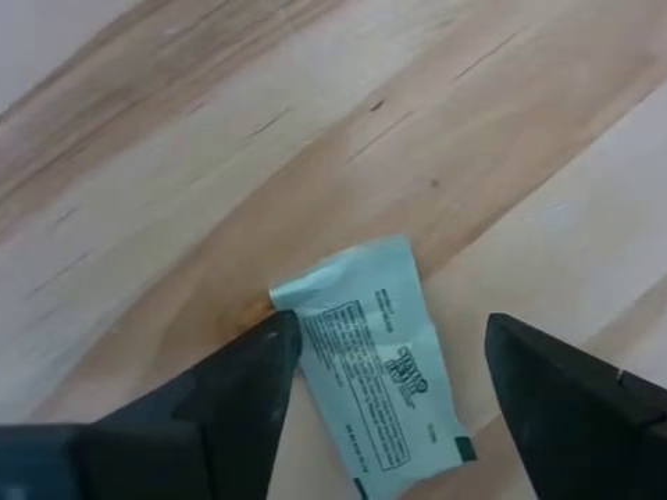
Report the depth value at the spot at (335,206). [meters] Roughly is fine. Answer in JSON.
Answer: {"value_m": 0.10}
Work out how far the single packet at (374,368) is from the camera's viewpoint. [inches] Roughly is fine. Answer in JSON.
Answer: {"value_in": 4}
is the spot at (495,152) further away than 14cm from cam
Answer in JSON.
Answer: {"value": false}
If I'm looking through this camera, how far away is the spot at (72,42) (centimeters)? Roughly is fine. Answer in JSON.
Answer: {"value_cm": 9}
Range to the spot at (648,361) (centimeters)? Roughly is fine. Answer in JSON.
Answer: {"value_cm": 11}
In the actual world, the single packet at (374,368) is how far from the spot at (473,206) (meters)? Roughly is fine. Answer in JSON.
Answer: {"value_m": 0.04}
